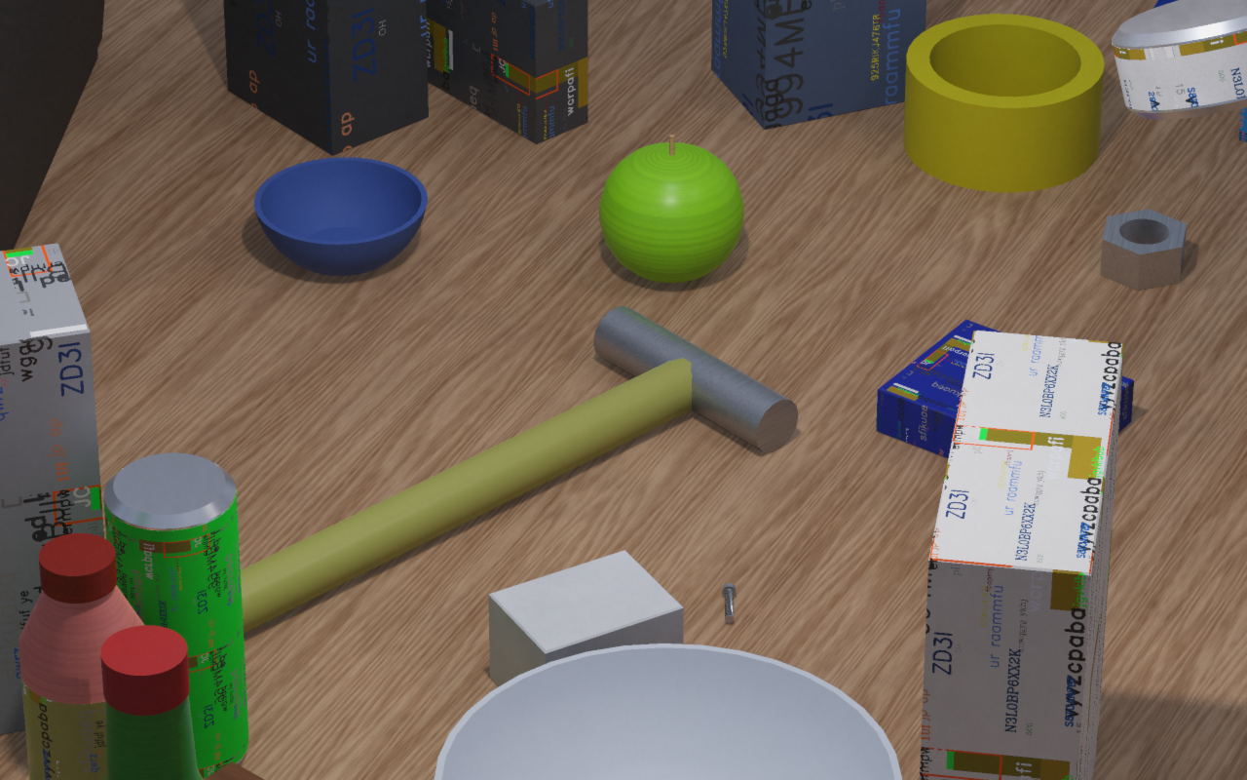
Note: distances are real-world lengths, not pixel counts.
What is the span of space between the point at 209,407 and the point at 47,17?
0.232m

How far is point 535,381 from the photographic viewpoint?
2.233 meters

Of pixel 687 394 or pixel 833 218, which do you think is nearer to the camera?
pixel 687 394

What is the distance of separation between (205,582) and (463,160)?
0.536 m

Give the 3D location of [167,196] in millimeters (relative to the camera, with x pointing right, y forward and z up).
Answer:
(-227, 2378, 96)

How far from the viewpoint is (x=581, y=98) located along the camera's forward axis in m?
2.430

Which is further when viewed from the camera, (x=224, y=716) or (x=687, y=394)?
(x=687, y=394)

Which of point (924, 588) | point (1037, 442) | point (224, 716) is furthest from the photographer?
point (924, 588)

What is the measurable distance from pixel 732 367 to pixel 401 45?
31.3 cm

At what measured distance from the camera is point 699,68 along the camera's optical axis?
249.0 centimetres

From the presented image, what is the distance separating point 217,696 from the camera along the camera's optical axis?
1.949m

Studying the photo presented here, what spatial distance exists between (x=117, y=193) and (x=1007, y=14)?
1.514 ft

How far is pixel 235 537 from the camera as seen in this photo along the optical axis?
192.4 cm

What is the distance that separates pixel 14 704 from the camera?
1.992 meters

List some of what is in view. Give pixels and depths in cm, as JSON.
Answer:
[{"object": "box", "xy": [1022, 563], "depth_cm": 176.1}, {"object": "bottle", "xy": [70, 657], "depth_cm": 187.6}]

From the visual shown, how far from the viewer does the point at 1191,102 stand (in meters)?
1.861

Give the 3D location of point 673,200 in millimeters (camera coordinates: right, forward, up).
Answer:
(24, 2267, 90)

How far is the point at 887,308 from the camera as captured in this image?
228.8cm
